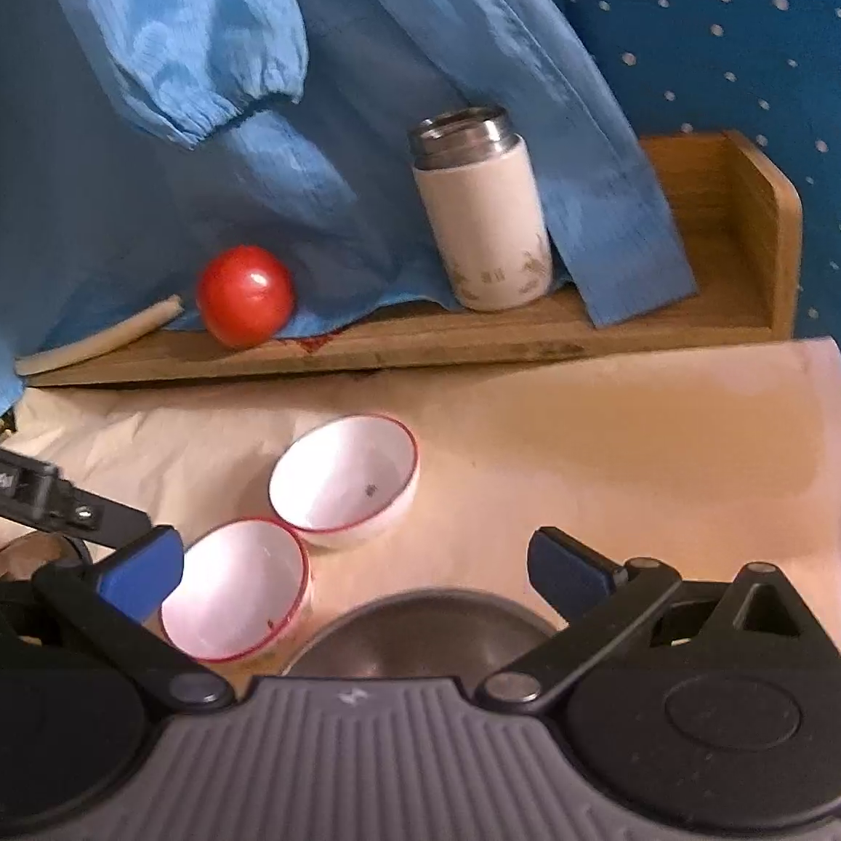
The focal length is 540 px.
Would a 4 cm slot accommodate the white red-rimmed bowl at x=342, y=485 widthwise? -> no
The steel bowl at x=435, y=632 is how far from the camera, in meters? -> That's 0.195 m.
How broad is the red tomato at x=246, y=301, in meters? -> Probably around 0.066 m.
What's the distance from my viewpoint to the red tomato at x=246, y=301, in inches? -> 13.7 in or so.
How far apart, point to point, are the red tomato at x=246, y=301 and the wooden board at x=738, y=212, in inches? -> Estimated: 12.6 in.
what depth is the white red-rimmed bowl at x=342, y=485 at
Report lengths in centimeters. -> 32.9 cm.
